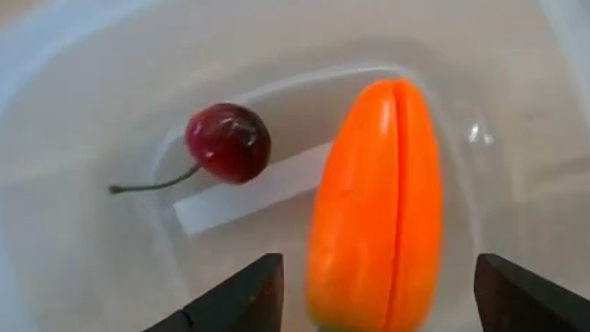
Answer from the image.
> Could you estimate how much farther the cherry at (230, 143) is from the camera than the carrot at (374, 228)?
Depth difference is 2.8 cm.
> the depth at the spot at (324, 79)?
Looks like 15.2 cm.
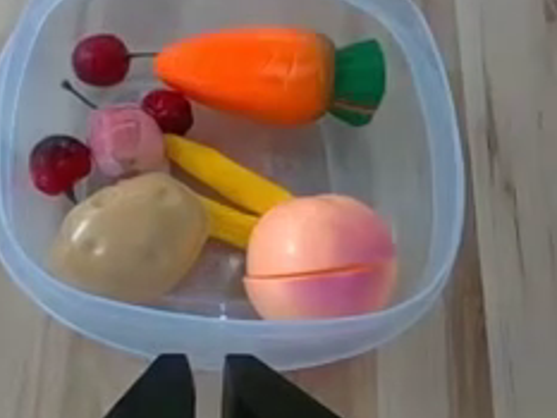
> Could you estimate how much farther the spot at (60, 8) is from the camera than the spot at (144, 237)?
Depth difference is 9.3 cm.
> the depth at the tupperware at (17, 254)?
Looks like 28.0 cm.
